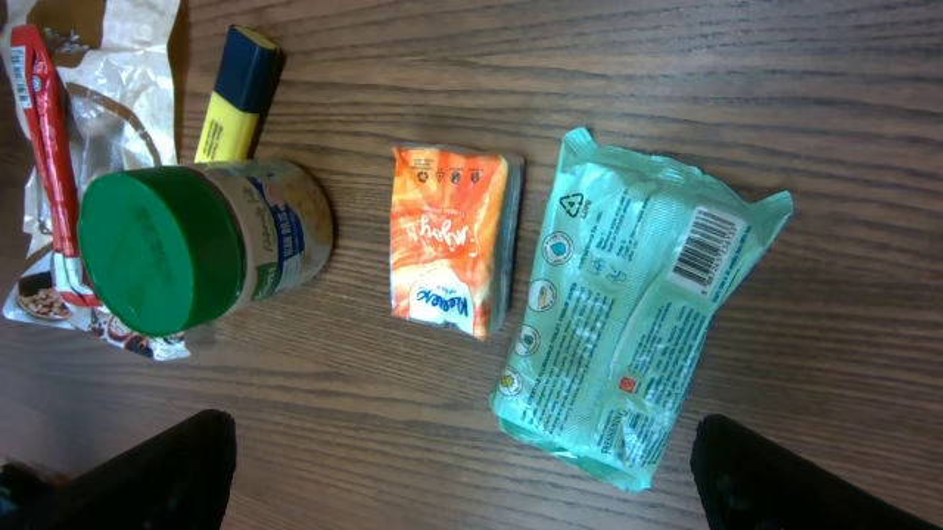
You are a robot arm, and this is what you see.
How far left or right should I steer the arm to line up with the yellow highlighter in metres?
0.102 left
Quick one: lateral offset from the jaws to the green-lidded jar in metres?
0.096 left
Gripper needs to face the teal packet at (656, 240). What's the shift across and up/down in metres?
0.066 right, 0.009 up
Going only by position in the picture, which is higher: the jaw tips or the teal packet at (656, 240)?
the teal packet at (656, 240)
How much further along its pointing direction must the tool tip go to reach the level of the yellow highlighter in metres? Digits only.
0.166
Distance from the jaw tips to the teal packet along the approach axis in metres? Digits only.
0.084
